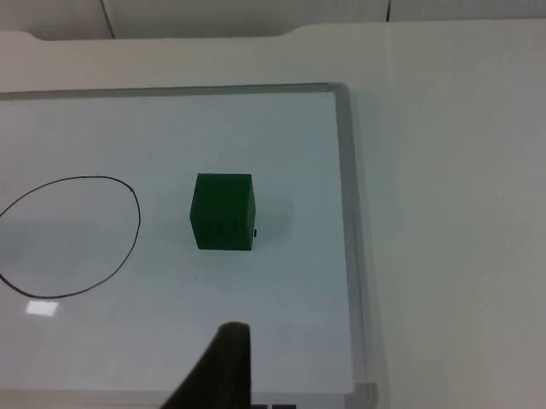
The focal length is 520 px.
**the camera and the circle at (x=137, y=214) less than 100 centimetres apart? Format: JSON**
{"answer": true}

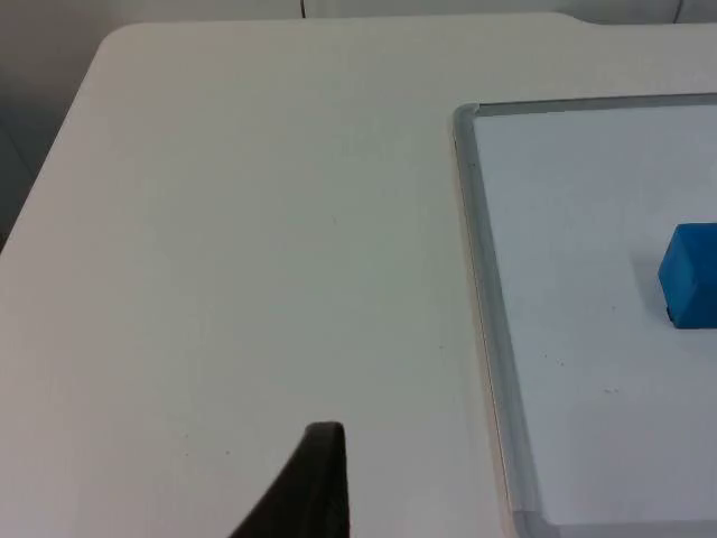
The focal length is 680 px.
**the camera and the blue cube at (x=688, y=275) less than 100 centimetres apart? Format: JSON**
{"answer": true}

